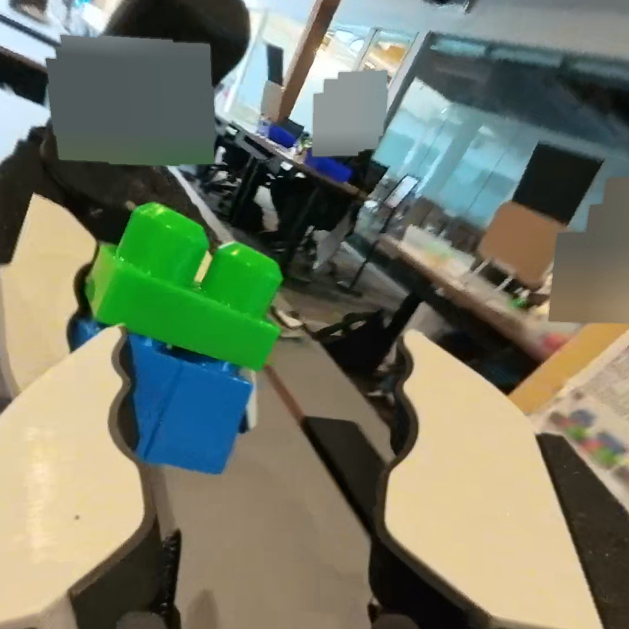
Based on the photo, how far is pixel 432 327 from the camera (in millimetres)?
2990

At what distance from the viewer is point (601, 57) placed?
430.5 cm

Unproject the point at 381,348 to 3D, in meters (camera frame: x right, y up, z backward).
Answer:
(0.359, -0.221, -2.774)

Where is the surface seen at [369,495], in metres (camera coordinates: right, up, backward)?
(0.062, -0.218, -0.556)

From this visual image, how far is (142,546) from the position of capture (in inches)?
2.49

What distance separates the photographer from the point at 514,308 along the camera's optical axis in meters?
2.044

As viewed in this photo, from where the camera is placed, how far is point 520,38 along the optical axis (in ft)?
16.273

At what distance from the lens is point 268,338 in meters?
0.177

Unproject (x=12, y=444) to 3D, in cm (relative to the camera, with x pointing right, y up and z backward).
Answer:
(-5.3, -2.3, -7.8)

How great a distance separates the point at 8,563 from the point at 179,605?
0.321 metres

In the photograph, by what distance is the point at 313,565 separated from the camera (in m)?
0.417

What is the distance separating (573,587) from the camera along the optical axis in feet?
0.206

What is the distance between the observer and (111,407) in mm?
89
